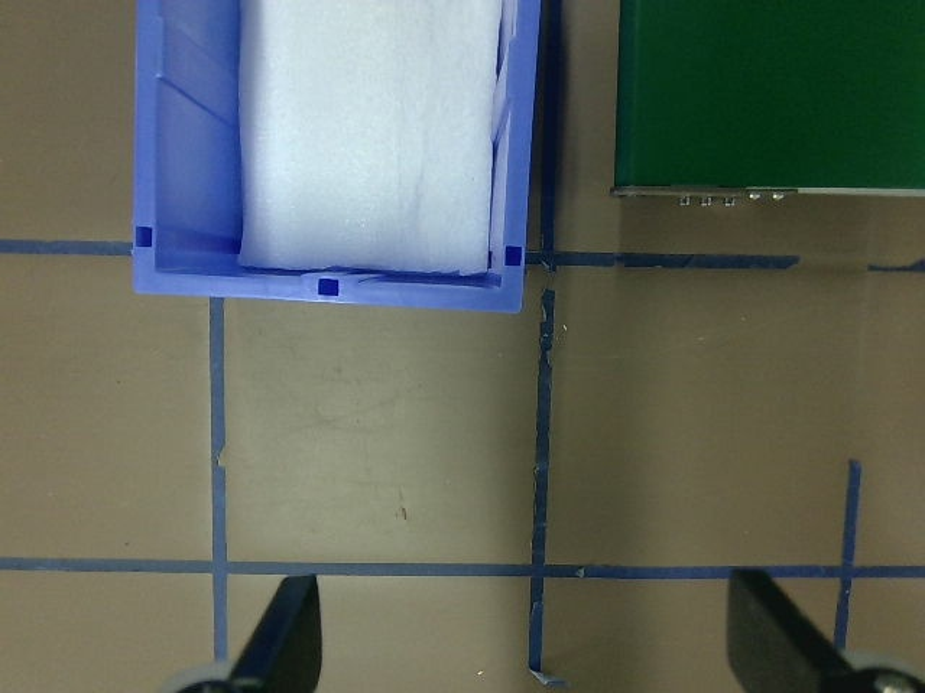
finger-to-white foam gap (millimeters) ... 367
